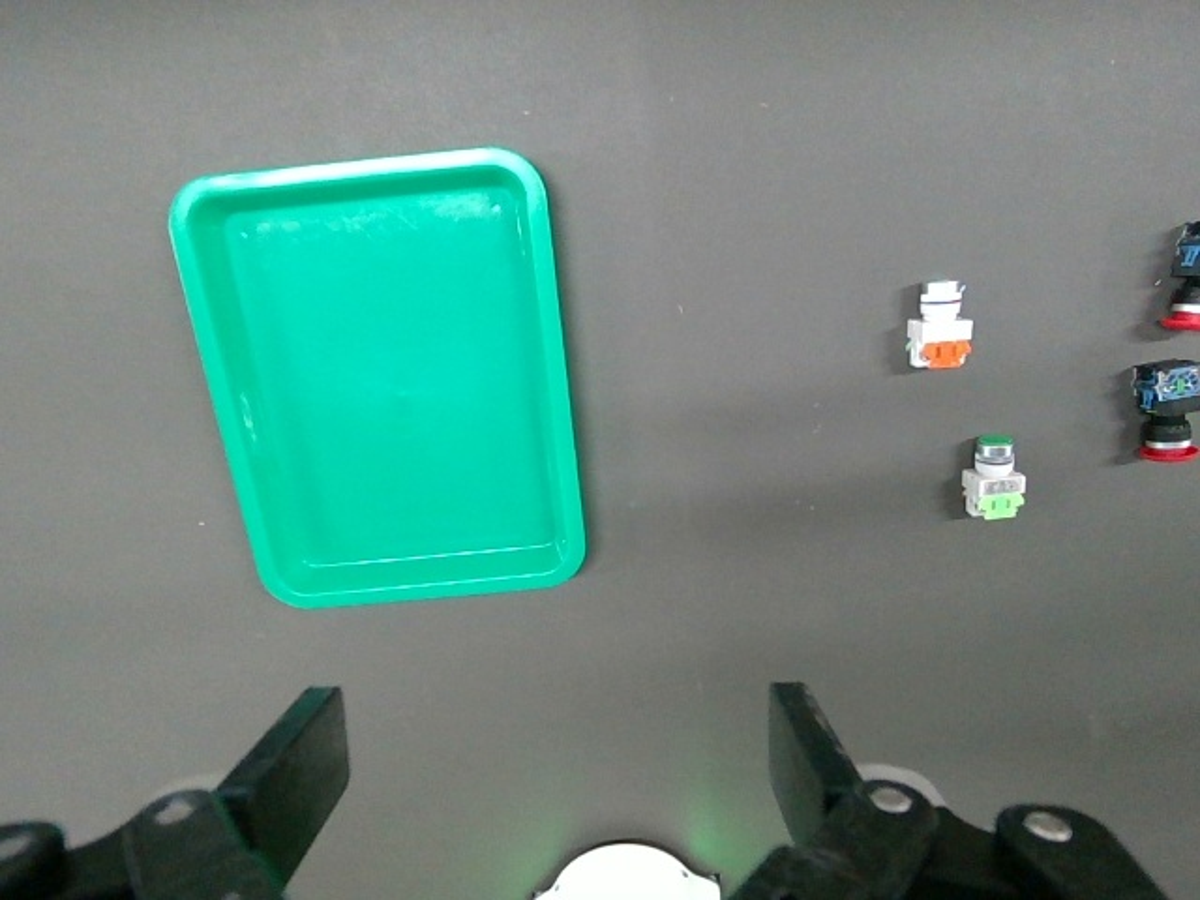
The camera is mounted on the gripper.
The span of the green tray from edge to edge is 10.4 in.
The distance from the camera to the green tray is 21.4 in.
